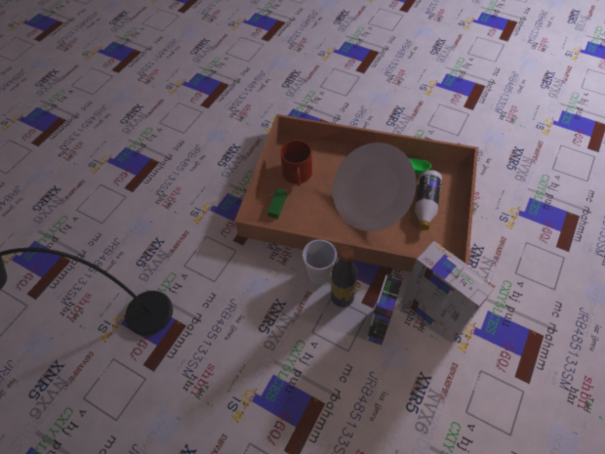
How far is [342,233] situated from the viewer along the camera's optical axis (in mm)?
1297

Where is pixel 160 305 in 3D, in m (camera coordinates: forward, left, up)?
(1.187, 0.355, -0.195)

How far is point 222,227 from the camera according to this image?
52.13 inches

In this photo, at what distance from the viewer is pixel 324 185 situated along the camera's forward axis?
4.554 feet

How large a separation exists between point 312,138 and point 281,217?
0.307 meters

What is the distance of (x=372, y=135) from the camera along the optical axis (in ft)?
4.619

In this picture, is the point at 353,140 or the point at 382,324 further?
the point at 353,140

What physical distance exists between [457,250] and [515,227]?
186 millimetres

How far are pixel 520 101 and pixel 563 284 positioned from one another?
2.162ft

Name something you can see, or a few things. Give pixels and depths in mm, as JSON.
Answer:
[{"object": "bottle", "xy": [427, 197], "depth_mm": 1278}, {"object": "plate", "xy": [374, 186], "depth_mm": 1296}, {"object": "box", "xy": [445, 291], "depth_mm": 994}, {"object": "mug", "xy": [297, 155], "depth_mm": 1416}]

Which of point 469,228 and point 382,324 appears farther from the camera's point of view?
point 469,228

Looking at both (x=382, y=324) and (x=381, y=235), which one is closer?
(x=382, y=324)

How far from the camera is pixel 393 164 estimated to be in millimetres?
1269

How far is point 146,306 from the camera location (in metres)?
1.187

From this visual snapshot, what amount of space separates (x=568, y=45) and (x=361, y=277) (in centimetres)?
120.0

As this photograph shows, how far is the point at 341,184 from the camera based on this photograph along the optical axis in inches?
52.79

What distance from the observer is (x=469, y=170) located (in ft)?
4.488

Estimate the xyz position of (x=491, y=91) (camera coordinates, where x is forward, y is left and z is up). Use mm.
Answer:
(1575, -628, 451)
